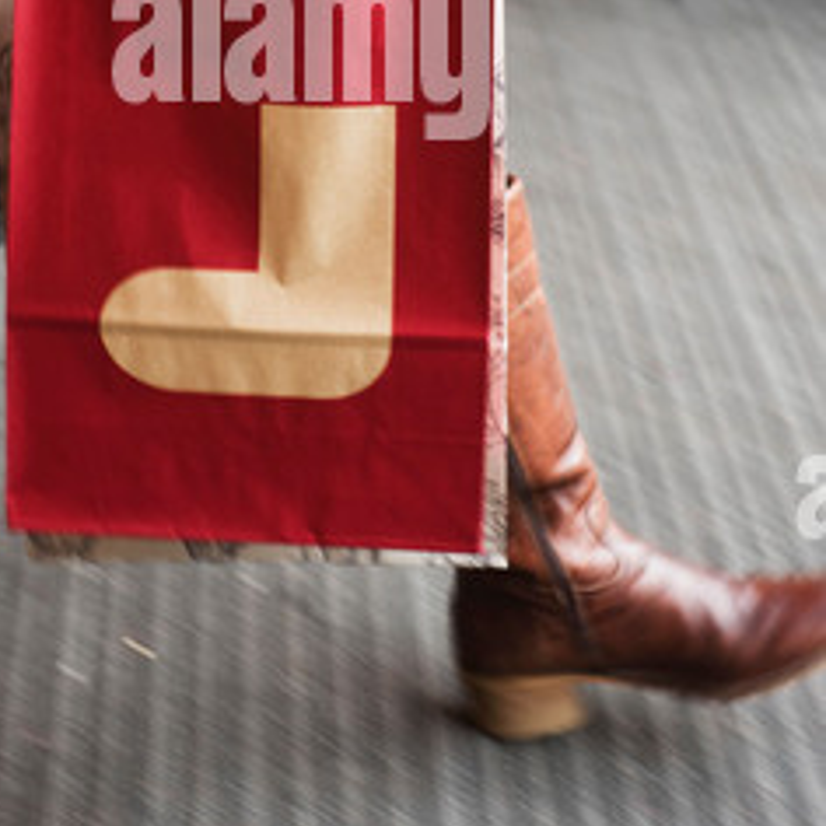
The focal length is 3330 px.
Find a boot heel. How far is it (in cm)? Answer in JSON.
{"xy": [523, 705], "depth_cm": 170.2}
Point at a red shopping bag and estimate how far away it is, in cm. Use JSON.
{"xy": [253, 222], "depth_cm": 143.9}
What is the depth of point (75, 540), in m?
1.530
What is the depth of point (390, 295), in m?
1.451
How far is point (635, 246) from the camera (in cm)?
224.4
